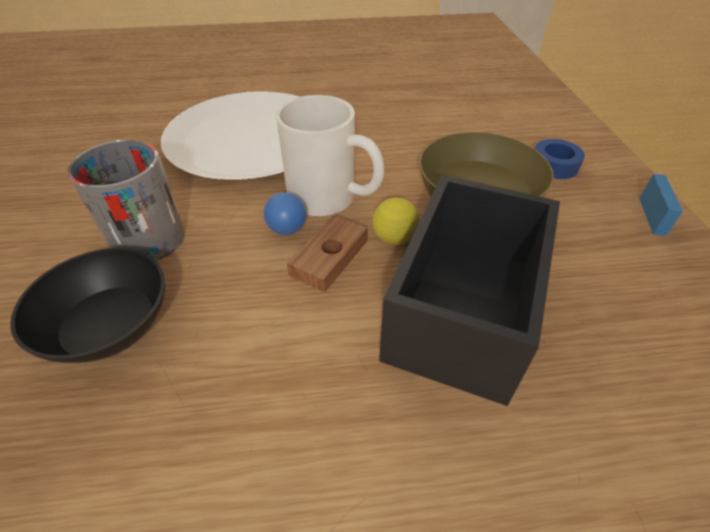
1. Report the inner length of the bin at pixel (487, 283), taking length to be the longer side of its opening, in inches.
5.1 in
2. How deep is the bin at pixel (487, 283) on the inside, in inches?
2.6 in
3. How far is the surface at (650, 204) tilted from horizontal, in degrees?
90°
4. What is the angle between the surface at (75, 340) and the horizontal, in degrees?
0°
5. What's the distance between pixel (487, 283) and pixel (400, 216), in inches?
3.6 in
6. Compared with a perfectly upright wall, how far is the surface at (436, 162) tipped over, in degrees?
25°
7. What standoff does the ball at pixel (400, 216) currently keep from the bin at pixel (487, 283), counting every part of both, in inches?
0.4 in
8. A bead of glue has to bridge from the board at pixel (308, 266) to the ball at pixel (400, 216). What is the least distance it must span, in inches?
0.2 in
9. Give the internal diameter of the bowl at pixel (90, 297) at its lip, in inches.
3.9 in
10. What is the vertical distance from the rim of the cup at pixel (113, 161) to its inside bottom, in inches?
3.3 in
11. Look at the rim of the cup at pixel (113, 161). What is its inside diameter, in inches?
2.5 in
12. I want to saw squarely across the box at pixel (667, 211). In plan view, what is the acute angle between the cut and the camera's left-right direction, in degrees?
12°
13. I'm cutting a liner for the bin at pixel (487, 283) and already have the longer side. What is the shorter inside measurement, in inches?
3.1 in
